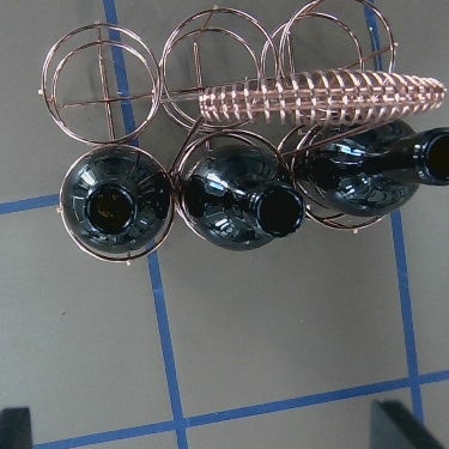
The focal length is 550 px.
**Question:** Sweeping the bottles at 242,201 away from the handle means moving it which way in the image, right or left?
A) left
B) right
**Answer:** A

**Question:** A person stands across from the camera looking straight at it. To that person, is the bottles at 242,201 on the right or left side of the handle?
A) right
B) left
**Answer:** A

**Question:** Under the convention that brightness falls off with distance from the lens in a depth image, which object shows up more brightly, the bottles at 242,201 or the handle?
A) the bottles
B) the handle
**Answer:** B

